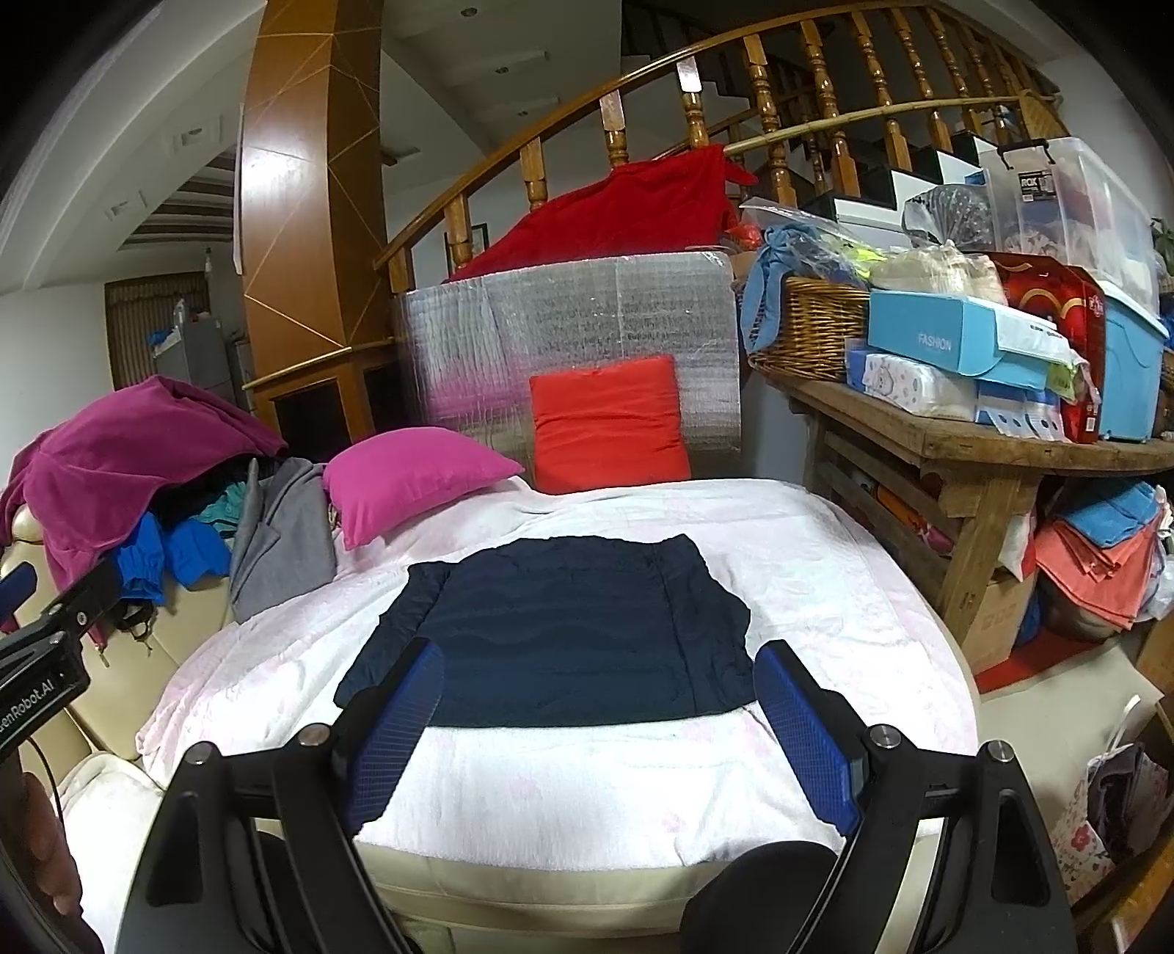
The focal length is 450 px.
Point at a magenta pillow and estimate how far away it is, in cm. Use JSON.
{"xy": [397, 475], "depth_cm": 84.4}
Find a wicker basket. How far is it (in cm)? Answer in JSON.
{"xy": [821, 312], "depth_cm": 75.8}
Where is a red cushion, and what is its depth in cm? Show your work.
Position in the image: (605, 425)
Edges: (535, 433), (680, 417)
Size in the image = √((680 - 535)² + (433 - 417)²) = 146 px
Real size ≈ 39.2 cm
Distance from the camera = focal length × real size / size in the image = 450 × 39.2 / 146 = 120.8 cm
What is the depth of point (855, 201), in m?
0.98
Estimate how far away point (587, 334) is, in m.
1.22
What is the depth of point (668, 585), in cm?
59.5
